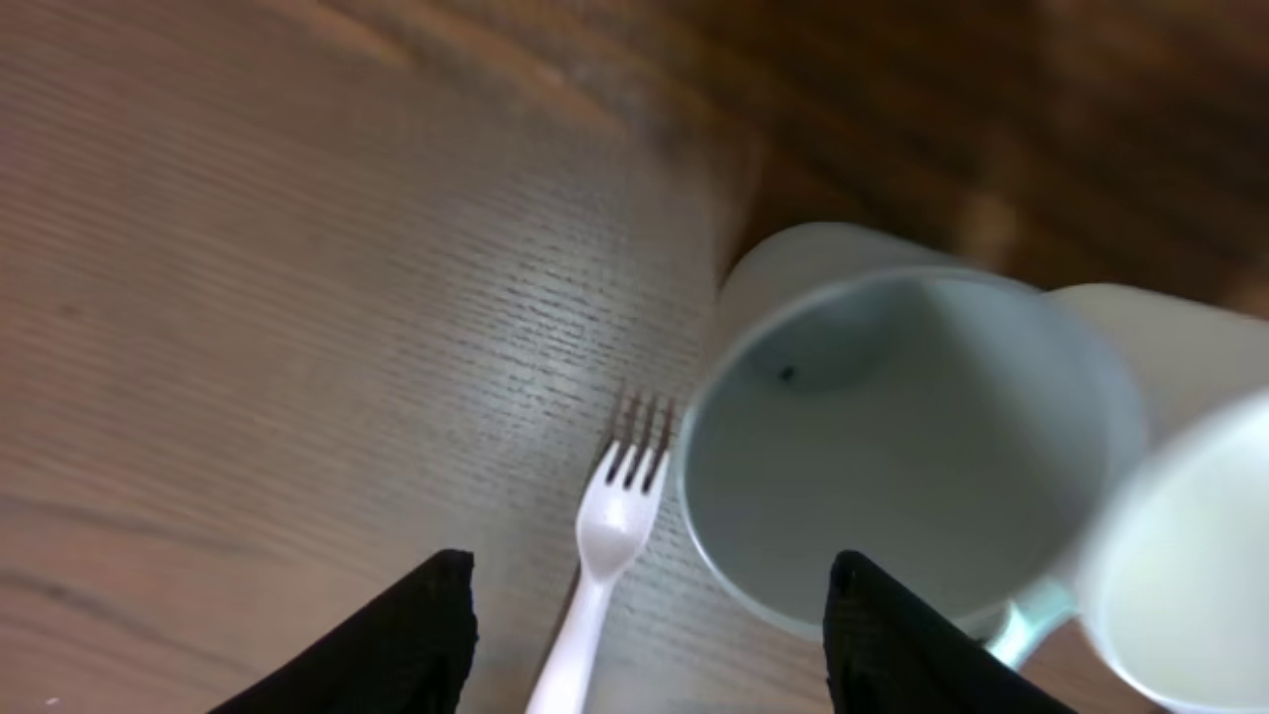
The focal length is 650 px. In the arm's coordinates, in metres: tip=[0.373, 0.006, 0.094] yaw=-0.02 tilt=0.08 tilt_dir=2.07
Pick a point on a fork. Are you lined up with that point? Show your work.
Fork: at (627, 478)
Going straight down, the gripper lands at: (651, 337)
Gap right in the picture ≈ -0.007 m
Gap up in the picture ≈ -0.049 m
Picture right, in the arm's axes = (cos(yaw), sin(yaw)) = (cos(-0.02), sin(-0.02)) = (1.000, -0.020)
Picture up, in the arm's axes = (-sin(yaw), cos(yaw)) = (0.020, 1.000)
Move = gap right × picture right + gap up × picture up = -0.007 × (1.000, -0.020) + (-0.049) × (0.020, 1.000) = (-0.008, -0.049) m
New position = tip + move = (0.373, 0.006) + (-0.008, -0.049) = (0.365, -0.043) m
Distance to move = √((-0.008)² + (-0.049)²) = 0.050 m
Lined up (within 0.02 m)? 0.050 ≥ 0.02, so no
